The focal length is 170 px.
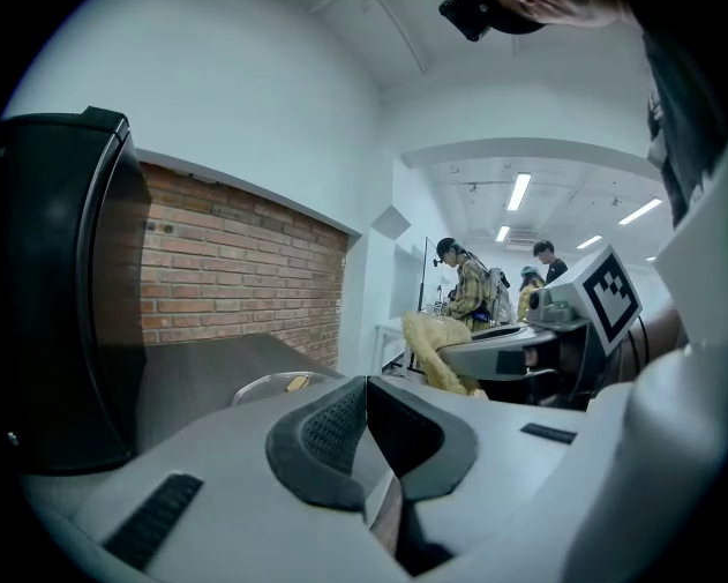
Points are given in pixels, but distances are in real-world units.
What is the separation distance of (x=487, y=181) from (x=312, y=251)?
10.760 feet

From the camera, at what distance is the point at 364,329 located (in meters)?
1.273

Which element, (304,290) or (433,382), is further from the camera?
(304,290)

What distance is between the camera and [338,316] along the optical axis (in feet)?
4.334

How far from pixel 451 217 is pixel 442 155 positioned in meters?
3.438

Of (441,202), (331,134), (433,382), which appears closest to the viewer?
(433,382)

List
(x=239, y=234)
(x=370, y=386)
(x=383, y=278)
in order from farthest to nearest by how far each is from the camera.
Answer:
(x=383, y=278) > (x=239, y=234) > (x=370, y=386)

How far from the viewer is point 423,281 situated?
78.66 inches

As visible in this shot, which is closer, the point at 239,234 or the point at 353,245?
the point at 239,234

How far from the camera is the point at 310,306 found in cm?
108.9

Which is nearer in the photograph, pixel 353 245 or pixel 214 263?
pixel 214 263

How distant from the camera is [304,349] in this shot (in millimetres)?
1068

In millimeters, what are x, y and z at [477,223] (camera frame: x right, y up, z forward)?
(3008, 1814, 3984)

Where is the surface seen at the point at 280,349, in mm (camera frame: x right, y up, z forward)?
(-350, -244, 677)

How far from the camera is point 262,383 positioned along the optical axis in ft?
1.374

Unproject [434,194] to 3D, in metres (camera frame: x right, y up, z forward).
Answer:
(1.328, 1.834, 2.906)

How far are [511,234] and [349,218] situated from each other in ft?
16.558

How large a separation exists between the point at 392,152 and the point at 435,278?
1.916 m

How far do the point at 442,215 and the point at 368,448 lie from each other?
414.8cm

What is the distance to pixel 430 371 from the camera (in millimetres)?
136

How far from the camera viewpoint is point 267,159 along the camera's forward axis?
593mm

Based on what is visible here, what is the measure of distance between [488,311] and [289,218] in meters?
1.477

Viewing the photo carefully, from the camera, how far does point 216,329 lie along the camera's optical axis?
634mm
